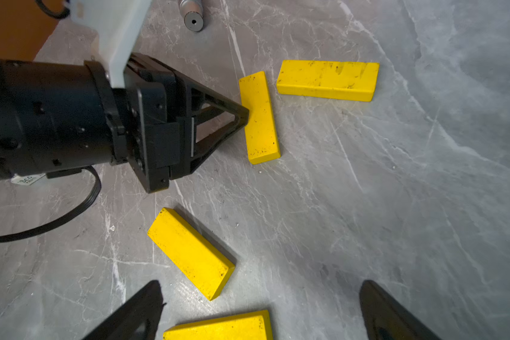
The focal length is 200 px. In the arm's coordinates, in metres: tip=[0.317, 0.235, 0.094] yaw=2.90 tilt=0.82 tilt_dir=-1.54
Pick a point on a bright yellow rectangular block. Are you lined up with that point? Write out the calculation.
Bright yellow rectangular block: at (235, 337)
Where the gripper would land if it went straight down: (288, 272)
Error right in the picture ~ -0.041 m
Error up in the picture ~ -0.044 m
Picture right, in the arm's axes = (cos(yaw), sin(yaw)) = (cos(2.90), sin(2.90)) = (-0.971, 0.239)
Picture up, in the arm's axes = (-sin(yaw), cos(yaw)) = (-0.239, -0.971)
Move = error right * picture right + error up * picture up = -0.041 * (-0.971, 0.239) + (-0.044) * (-0.239, -0.971) = (0.050, 0.033) m
Goal = tip + move = (0.317, 0.235) + (0.050, 0.033) = (0.367, 0.268) m
Distance to move = sqrt(0.050**2 + 0.033**2) = 0.060 m
Lined up (within 0.02 m)? 0.060 >= 0.02, so no
